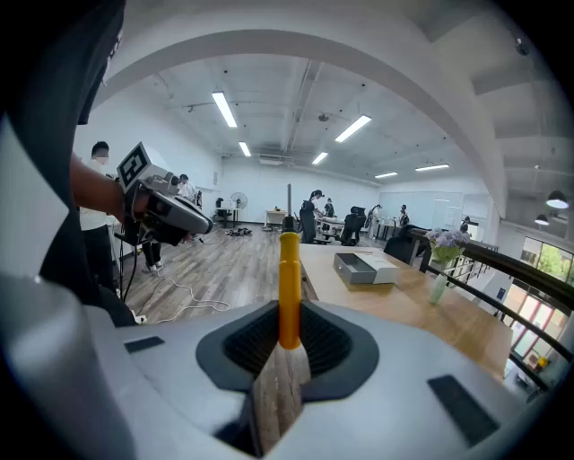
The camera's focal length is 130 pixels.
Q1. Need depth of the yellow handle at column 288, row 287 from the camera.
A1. 10.7cm, roughly.

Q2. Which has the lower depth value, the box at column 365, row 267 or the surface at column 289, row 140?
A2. The closer one is the box at column 365, row 267.

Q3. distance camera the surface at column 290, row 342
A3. About 9.6cm.

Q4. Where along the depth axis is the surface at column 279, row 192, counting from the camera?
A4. Approximately 562.1cm.

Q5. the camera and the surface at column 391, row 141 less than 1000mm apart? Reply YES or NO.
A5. NO

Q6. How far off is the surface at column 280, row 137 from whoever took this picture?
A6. I'd estimate 413.4cm.

